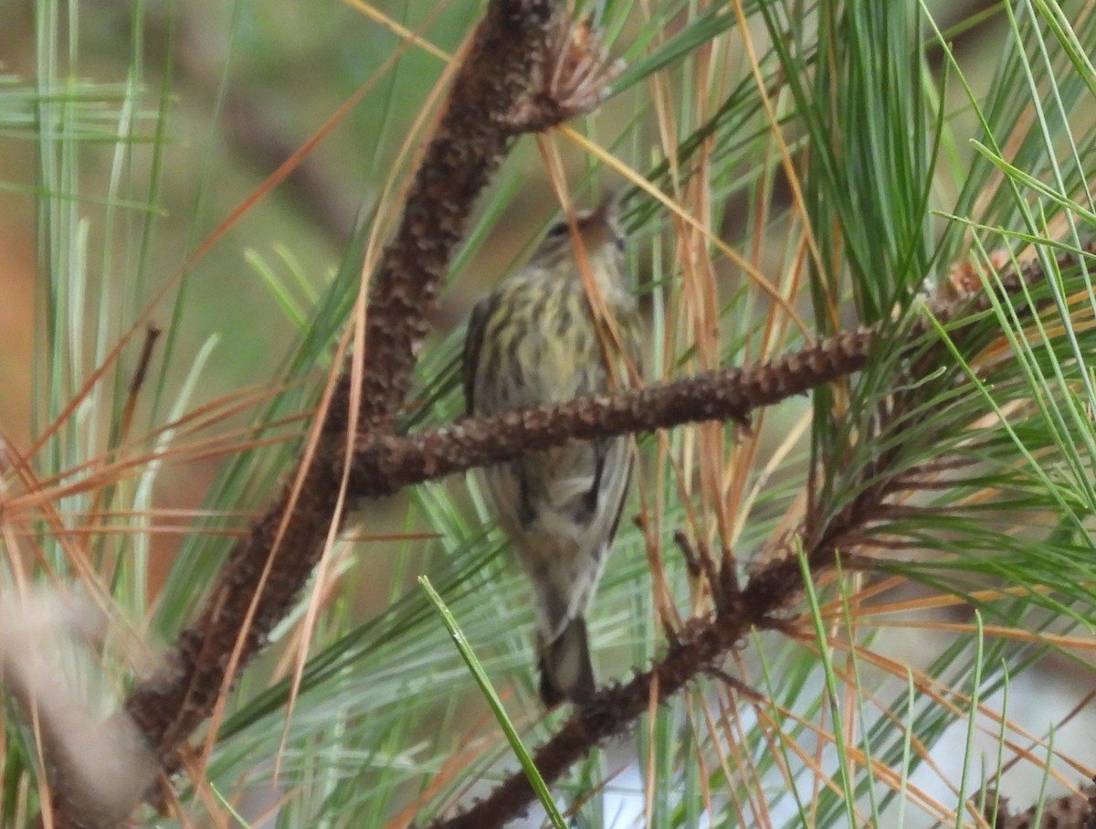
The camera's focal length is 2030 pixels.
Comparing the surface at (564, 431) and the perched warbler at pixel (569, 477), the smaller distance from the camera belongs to the surface at (564, 431).
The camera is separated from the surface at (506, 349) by 51.0 cm.
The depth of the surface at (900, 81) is 31.2 cm.
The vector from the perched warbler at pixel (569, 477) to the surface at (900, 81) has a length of 22.6 cm.
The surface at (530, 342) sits 50.7 cm from the camera.
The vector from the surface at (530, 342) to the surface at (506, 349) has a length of 0.7 cm.
